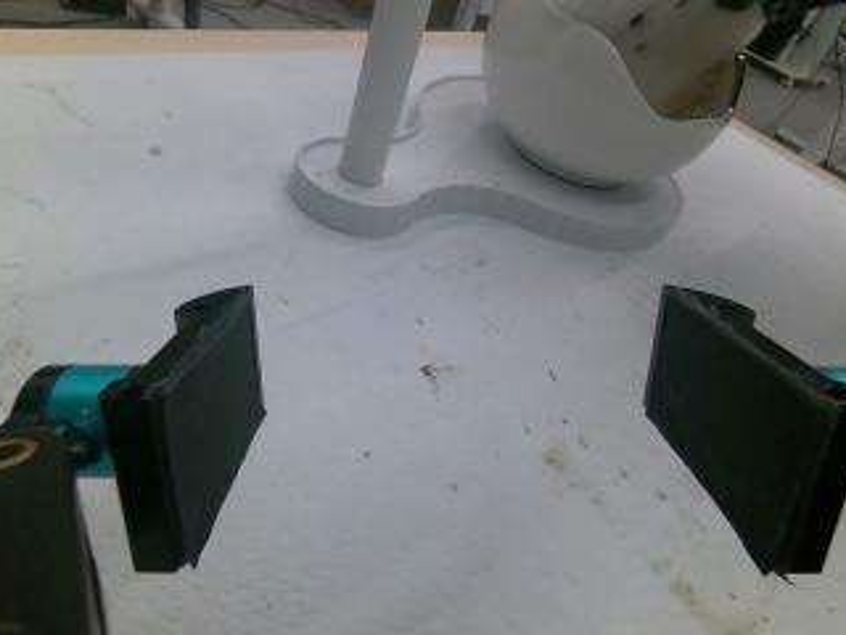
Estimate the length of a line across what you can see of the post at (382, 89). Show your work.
Physical size ≈ 2.0 cm
Endpoints: (358, 82), (406, 96)
Apparent size = √((406 − 358)² + (96 − 82)²) = 50 px
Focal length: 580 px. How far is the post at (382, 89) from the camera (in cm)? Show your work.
Distance from the camera = focal length × physical size ÷ apparent size = 580 × 2.0 ÷ 50 = 23.2 cm
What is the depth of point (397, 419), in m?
0.185
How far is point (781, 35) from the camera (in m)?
3.921
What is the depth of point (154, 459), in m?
0.070
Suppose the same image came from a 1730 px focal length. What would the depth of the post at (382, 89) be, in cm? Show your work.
Distance from the camera = focal length × physical size ÷ apparent size = 1730 × 2.0 ÷ 50 = 69.2 cm
